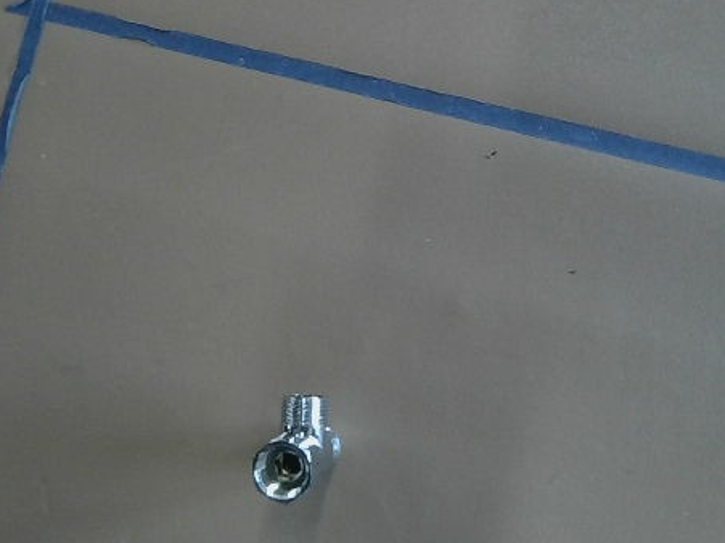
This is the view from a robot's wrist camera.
1. Is the spot at pixel 140,494 at less than 19 centimetres from the camera?
(A) No
(B) Yes
A
2. farther from camera: the spot at pixel 663,370 or the spot at pixel 34,314?
(A) the spot at pixel 663,370
(B) the spot at pixel 34,314
B
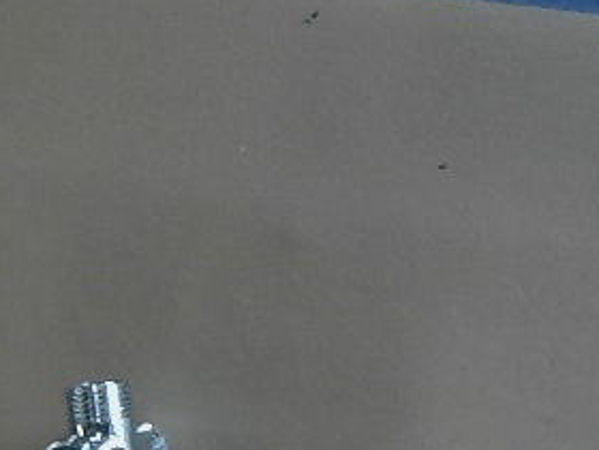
3. Is the spot at pixel 204,106 at less than 25 centimetres from the camera?
(A) No
(B) Yes
A
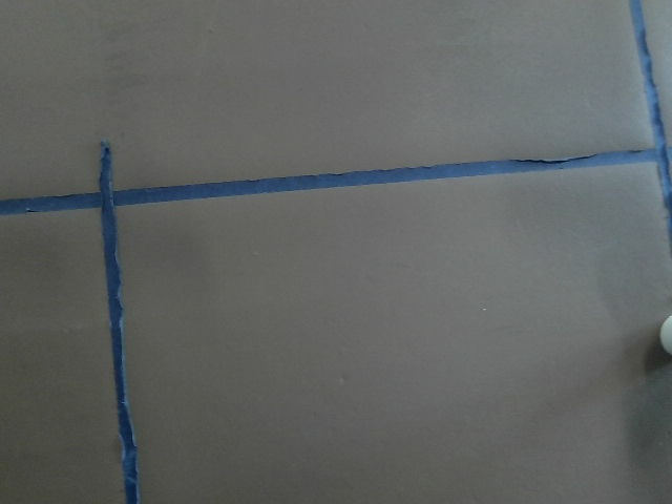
4. Is the spot at pixel 469,377 at less than 60 centimetres from the camera?
(A) Yes
(B) No
A
